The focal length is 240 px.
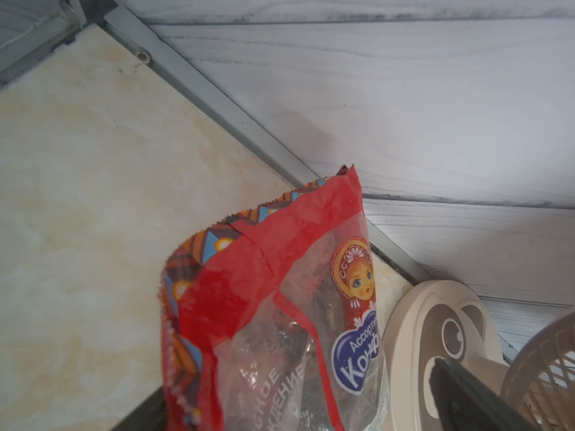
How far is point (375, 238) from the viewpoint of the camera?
0.896 ft

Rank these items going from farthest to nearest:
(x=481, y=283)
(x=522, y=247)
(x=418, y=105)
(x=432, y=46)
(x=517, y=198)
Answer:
(x=481, y=283), (x=522, y=247), (x=517, y=198), (x=418, y=105), (x=432, y=46)

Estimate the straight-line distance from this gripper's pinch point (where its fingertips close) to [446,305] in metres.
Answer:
0.257

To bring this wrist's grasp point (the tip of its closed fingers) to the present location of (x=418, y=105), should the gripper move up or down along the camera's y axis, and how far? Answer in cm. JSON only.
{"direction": "up", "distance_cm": 11.5}

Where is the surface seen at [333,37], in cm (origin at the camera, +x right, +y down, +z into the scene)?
(2.6, -9.3, 13.4)

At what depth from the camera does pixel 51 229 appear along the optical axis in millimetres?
160

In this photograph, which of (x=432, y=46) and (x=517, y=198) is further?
(x=517, y=198)

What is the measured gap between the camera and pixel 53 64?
0.579ft

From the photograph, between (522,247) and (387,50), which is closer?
(387,50)

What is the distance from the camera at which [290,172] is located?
0.230 m

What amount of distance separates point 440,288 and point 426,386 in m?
0.102

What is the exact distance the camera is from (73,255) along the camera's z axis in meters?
0.162

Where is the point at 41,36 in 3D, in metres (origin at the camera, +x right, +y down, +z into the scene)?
(-0.165, -0.114, 0.181)

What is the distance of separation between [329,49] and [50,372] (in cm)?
23.8

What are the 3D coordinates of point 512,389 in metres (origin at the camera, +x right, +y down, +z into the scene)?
(0.168, 0.121, 0.162)

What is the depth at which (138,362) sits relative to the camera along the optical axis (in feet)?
0.551

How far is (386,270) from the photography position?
0.893 ft

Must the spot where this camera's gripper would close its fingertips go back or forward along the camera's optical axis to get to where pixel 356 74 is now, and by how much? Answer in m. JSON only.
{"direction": "forward", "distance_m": 0.050}

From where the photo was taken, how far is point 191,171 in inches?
7.75

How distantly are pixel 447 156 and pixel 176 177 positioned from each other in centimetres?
19.9

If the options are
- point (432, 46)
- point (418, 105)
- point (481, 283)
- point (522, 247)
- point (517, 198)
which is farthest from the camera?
point (481, 283)

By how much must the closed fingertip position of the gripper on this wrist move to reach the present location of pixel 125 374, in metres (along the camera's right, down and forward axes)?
(-0.113, 0.044, 0.070)

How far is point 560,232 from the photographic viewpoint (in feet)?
0.557

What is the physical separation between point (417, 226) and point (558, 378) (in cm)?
13.9

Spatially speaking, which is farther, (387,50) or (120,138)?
(120,138)

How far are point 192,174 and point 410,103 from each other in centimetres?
16.3

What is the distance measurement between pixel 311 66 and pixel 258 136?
0.272ft
